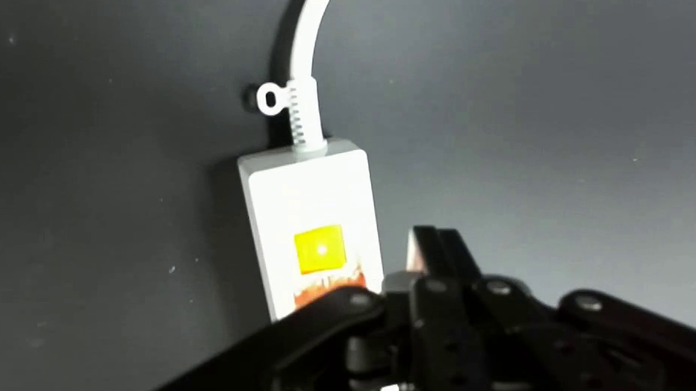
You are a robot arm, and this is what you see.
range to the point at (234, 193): 24 centimeters.
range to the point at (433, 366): 9 centimeters.
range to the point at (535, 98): 28 centimeters.
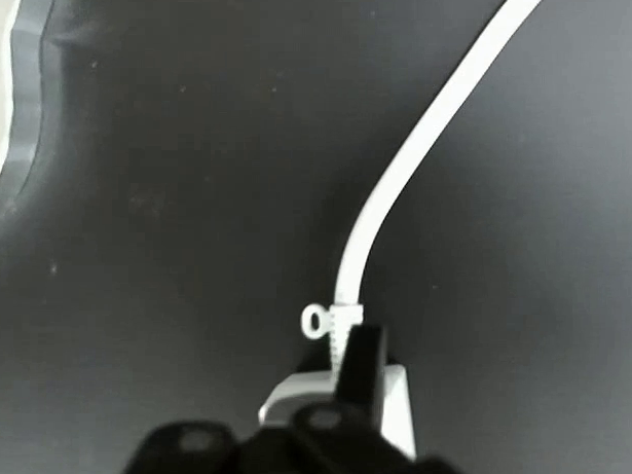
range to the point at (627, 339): 27 centimeters.
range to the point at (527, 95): 27 centimeters.
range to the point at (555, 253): 28 centimeters.
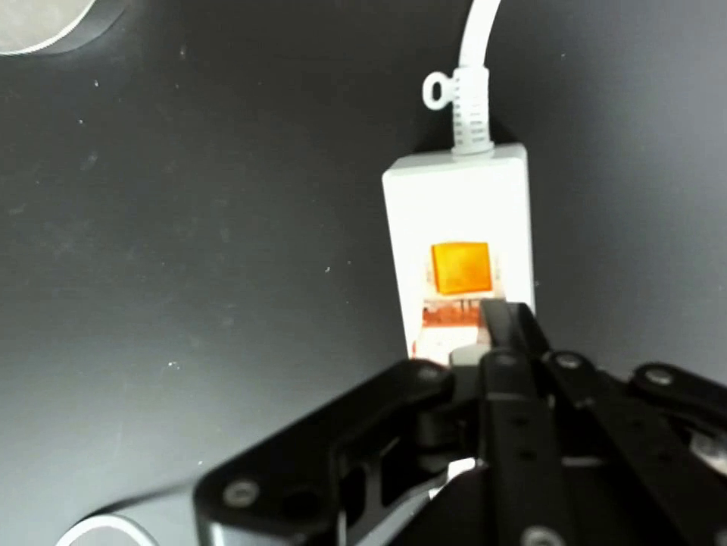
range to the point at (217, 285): 28 centimeters.
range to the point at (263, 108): 24 centimeters.
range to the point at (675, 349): 22 centimeters.
